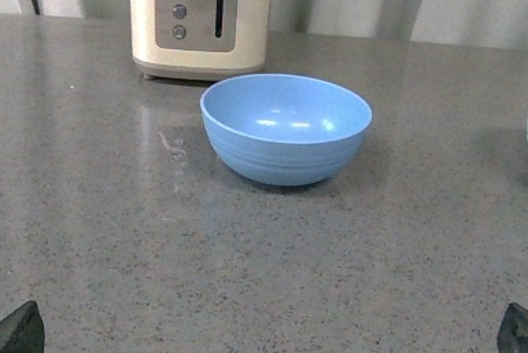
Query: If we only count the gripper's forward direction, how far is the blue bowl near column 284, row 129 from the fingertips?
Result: ~383 mm
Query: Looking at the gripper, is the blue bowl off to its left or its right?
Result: Right
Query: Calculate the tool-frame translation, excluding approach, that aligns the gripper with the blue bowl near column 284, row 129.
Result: Right by 54 mm and down by 116 mm
